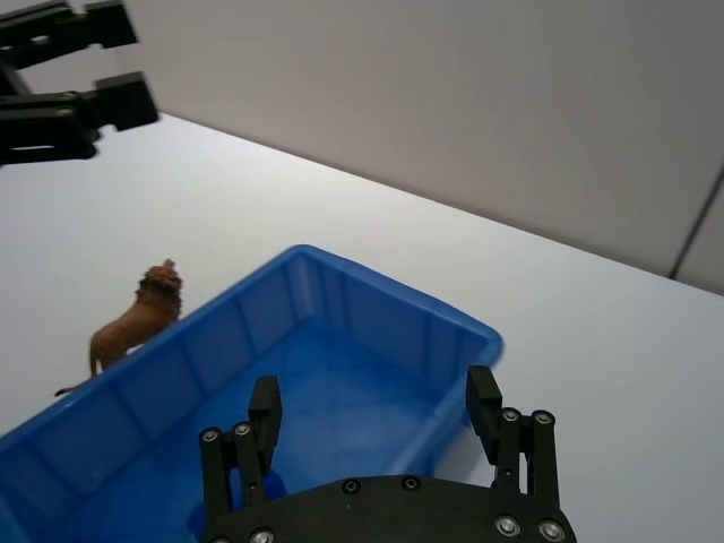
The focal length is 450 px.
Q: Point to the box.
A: 328,385
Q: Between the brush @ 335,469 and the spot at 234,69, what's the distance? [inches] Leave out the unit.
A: not in view
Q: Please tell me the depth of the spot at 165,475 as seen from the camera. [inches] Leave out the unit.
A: 11.0
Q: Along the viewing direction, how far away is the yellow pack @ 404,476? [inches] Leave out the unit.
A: yellow pack not visible
